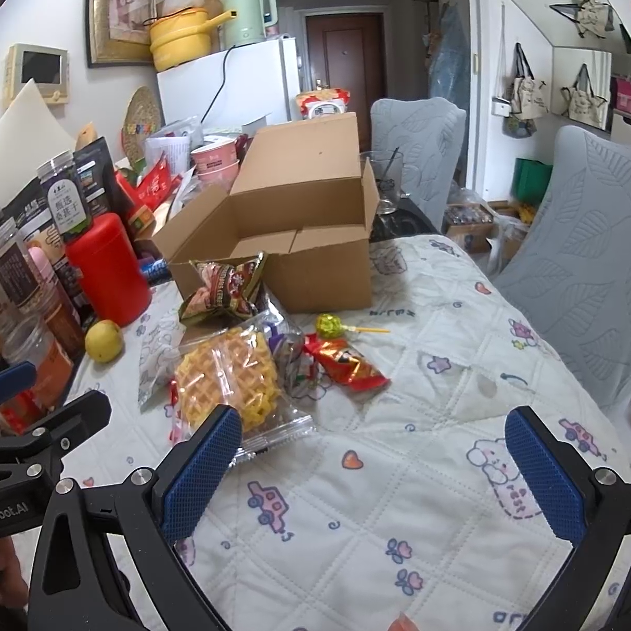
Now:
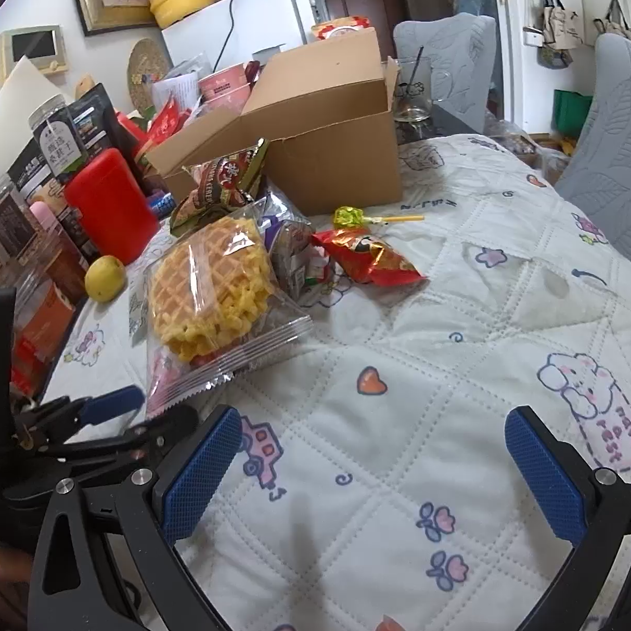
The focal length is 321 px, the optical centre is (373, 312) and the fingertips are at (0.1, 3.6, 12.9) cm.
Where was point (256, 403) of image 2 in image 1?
[264, 472]
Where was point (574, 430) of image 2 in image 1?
[490, 492]
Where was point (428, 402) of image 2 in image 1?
[391, 474]
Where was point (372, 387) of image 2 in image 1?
[352, 464]
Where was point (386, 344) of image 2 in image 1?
[361, 433]
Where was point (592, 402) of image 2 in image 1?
[505, 473]
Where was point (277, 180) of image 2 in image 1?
[271, 285]
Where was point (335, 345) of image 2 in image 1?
[324, 433]
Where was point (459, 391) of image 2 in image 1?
[412, 468]
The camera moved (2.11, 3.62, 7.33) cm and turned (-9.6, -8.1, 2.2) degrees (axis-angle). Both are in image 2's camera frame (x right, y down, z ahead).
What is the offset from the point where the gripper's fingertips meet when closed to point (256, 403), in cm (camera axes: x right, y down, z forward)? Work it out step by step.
Match in image 1: (264, 472)
Lens distortion: too large to triangulate
Depth by eye ≈ 17.8 cm
Right of the camera ≈ -7.1 cm
Down from the camera ≈ 5.4 cm
Offset = (right, down, depth) - fingertips = (-7.1, 5.4, 17.8) - (0.1, 3.6, 12.9) = (-7.2, 1.8, 4.9) cm
Is that point where the fingertips would close? no
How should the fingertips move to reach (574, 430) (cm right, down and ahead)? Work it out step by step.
Match in image 1: (490, 492)
Lens distortion: too large to triangulate
Depth by eye ≈ 12.0 cm
Right of the camera ≈ 9.3 cm
Down from the camera ≈ 5.5 cm
Offset = (right, down, depth) - fingertips = (9.3, 5.5, 12.0) - (0.1, 3.6, 12.9) = (9.2, 1.9, -0.9) cm
Is that point where the fingertips would close? no
